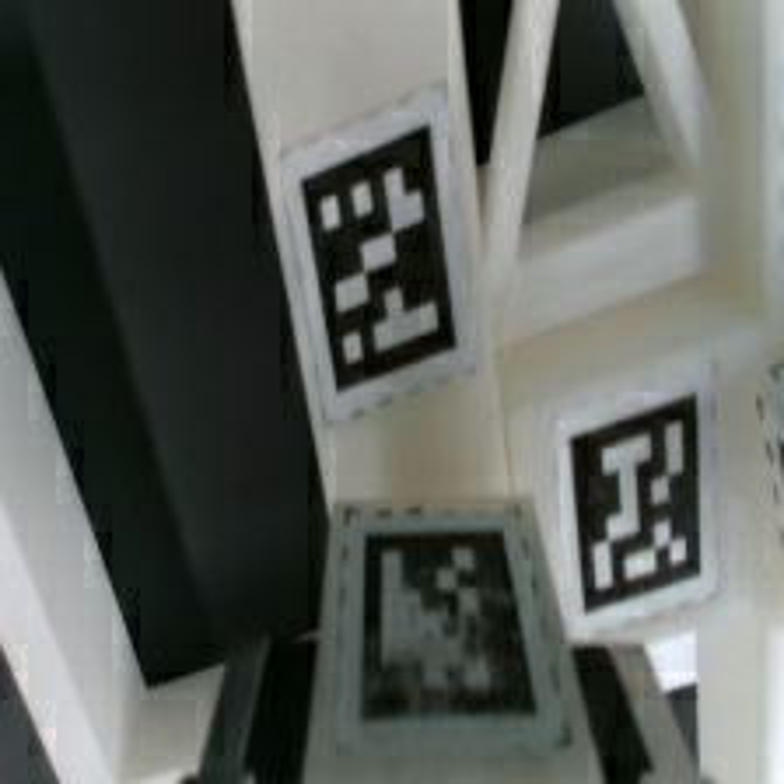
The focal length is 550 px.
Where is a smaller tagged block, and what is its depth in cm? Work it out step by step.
Location: (372, 204)
Opposite edges: (298, 267), (461, 247)
Size in pixels = sqrt((461 - 298)**2 + (267 - 247)**2) = 164 px
Real size ~ 2.5 cm
Distance from the camera = focal length * real size / size in pixels = 550 * 2.5 / 164 = 8.4 cm
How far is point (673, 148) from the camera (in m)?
0.093
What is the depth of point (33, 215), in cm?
16.9
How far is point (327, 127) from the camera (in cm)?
7.9
